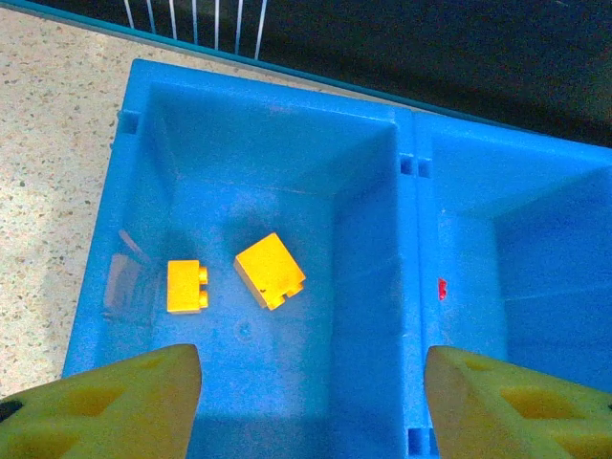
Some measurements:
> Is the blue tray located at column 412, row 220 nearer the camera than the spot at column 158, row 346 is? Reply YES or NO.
YES
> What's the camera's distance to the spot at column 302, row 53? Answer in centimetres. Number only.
33.5
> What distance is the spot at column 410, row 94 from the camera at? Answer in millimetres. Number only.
367
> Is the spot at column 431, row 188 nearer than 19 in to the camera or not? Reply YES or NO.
YES
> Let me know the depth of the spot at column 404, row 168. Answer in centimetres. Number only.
20.8
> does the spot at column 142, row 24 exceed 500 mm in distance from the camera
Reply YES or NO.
NO
